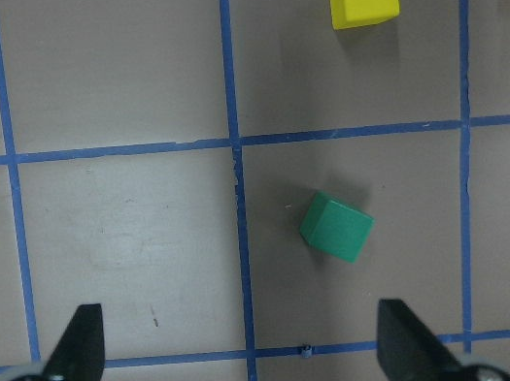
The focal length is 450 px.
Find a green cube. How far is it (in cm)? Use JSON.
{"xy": [333, 226], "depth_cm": 43.7}
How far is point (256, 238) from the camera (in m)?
0.491
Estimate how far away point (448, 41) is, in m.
0.466
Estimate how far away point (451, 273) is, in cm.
49.3
